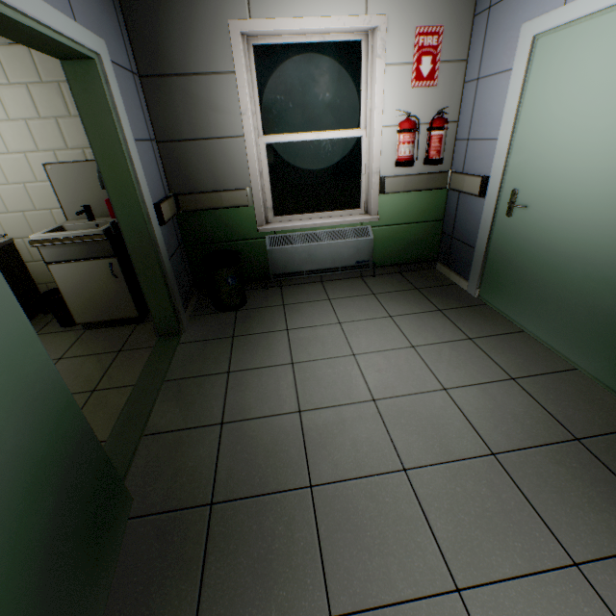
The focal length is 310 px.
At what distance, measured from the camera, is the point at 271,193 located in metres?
3.36

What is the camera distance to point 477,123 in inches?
114

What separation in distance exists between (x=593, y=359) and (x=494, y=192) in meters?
1.56

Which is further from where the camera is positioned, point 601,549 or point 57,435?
point 601,549

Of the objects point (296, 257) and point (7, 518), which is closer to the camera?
point (7, 518)

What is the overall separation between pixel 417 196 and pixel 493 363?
2.04 m

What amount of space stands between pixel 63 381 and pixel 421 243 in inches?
143

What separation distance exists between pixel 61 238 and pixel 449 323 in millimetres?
3432

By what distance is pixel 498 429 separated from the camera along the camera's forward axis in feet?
5.91

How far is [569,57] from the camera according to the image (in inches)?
77.9

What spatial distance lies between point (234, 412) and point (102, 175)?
75.3 inches

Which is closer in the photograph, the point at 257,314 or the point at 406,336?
the point at 406,336

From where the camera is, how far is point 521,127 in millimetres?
2404

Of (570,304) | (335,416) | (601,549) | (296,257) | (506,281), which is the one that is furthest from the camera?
(296,257)

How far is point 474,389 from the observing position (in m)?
2.09

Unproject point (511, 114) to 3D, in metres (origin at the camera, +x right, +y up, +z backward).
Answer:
(1.63, 1.55, -2.46)

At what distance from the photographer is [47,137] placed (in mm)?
2754

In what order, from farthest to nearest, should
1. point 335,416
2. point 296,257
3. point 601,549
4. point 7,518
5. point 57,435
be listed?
point 296,257, point 335,416, point 601,549, point 57,435, point 7,518

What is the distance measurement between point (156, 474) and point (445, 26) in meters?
4.16

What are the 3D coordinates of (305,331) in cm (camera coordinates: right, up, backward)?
(-2, -22, -284)

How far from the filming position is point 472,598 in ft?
3.83

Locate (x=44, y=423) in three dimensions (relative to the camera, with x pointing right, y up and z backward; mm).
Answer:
(-880, -388, -1029)

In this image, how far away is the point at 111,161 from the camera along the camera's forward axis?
2.16m
